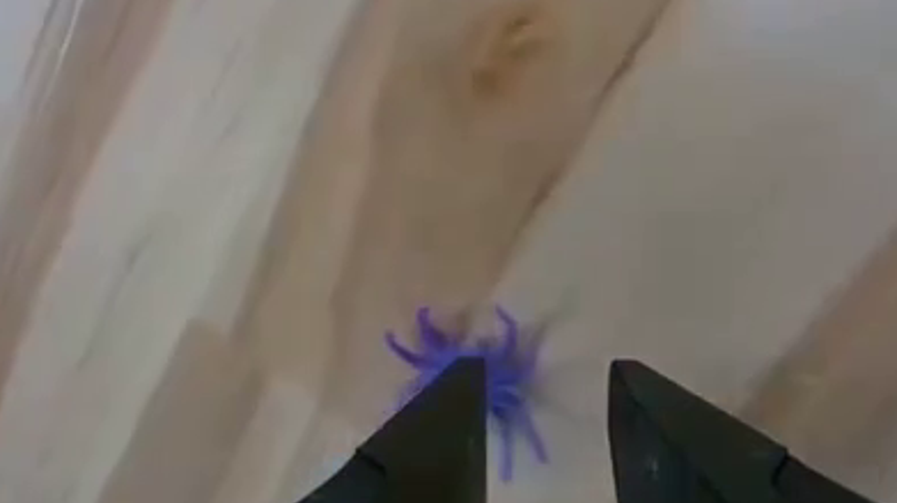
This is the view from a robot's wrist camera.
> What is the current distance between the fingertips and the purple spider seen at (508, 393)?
2.2 centimetres.
